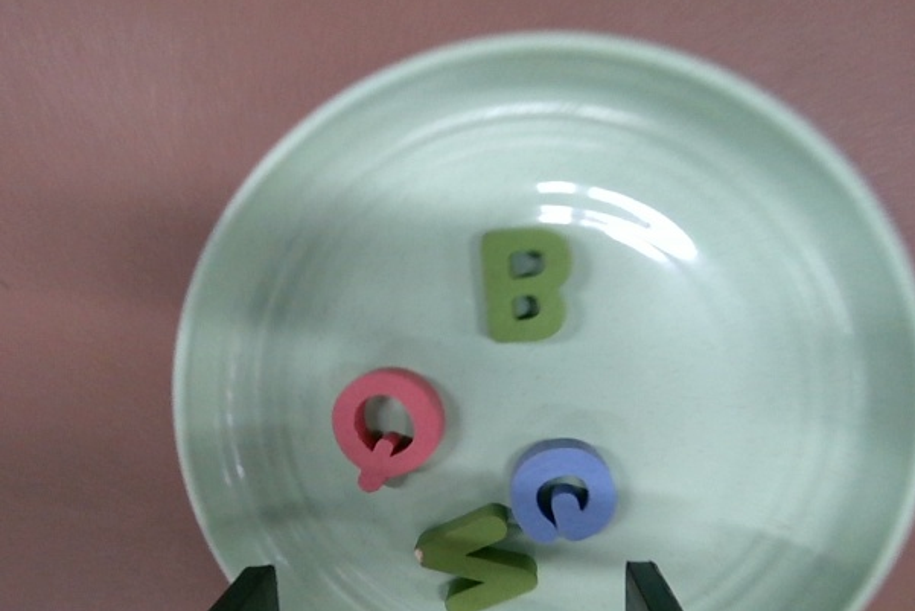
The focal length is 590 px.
Verify: TCP axis passes within 4.2 centimeters of the mint green plate at pixel <739, 357>.
No.
In the eye-in-hand camera, how far vertically is the pink letter at pixel <387, 456> from the gripper's approach line? Roughly is fine.
Up by 3 centimeters.
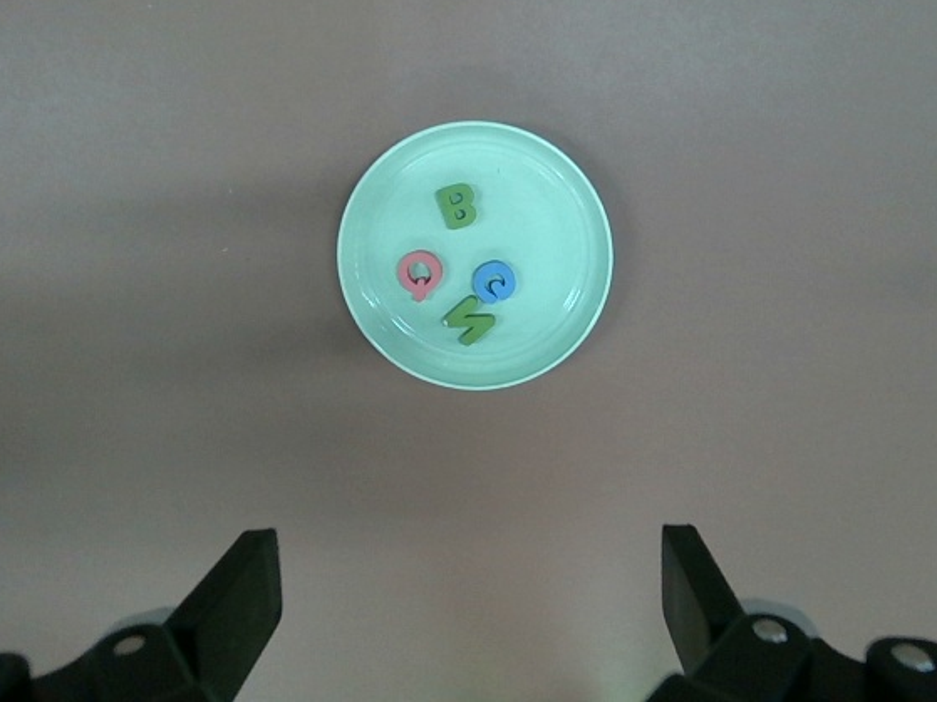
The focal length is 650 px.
Verify: TCP axis passes within 5 centimeters of the mint green plate at pixel <533, 216>.
No.
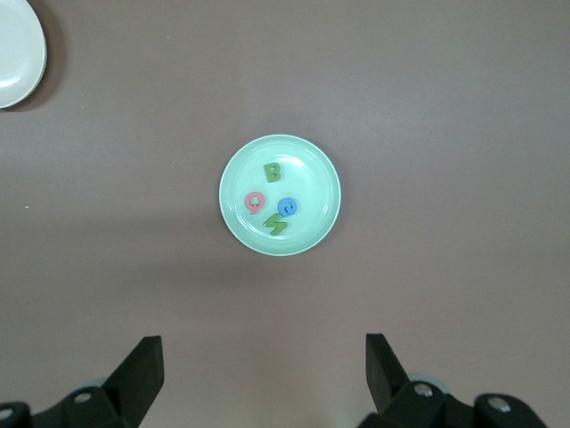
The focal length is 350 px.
Verify: TCP axis passes within 4 centimeters of the mint green plate at pixel <280, 185>.
No.
